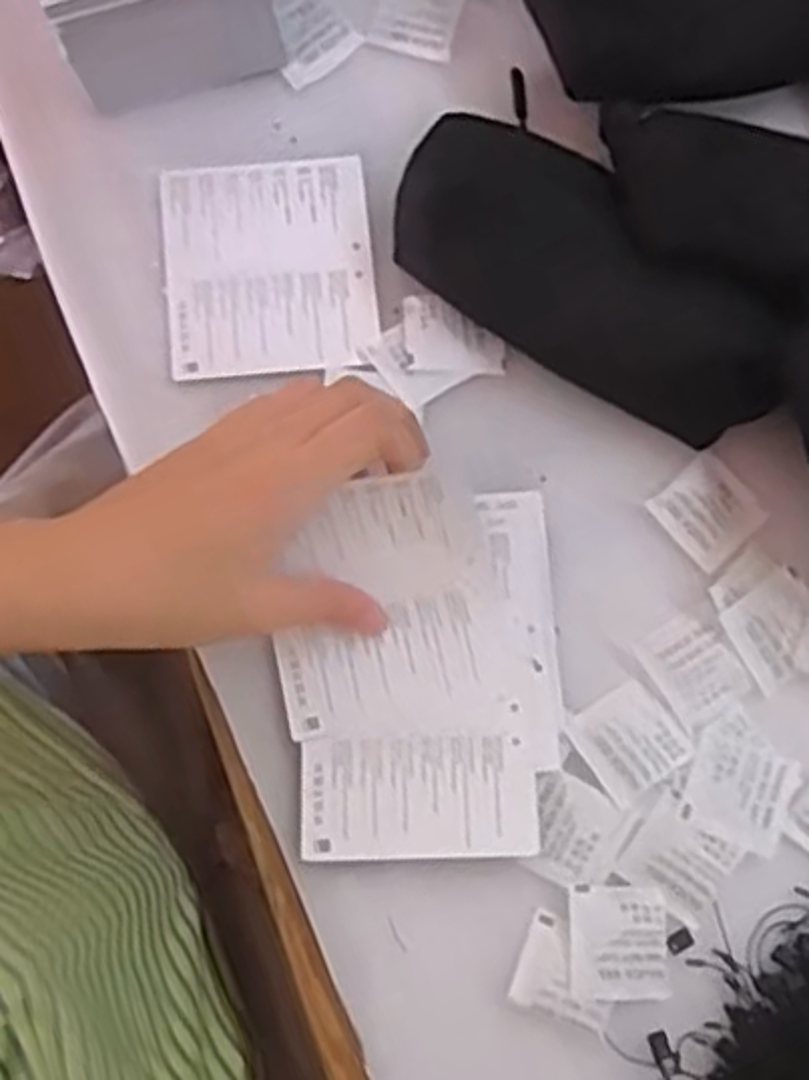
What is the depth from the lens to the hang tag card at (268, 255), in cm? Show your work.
Edge pixels: (164, 278), (373, 259)
Physical size parallel to the image plane: about 9.2 cm
Size in pixels = sqrt((373 - 164)^2 + (278 - 259)^2) = 210 px
Focal length: about 1140 px
Depth = focal length * physical size / size in pixels = 1140 * 9.2 / 210 = 49.9 cm
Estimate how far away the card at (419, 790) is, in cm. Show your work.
Edge pixels: (299, 800), (536, 794)
Physical size parallel to the image plane: about 9.1 cm
Size in pixels = sqrt((536 - 299)^2 + (800 - 794)^2) = 237 px
Depth = focal length * physical size / size in pixels = 1140 * 9.1 / 237 = 43.8 cm
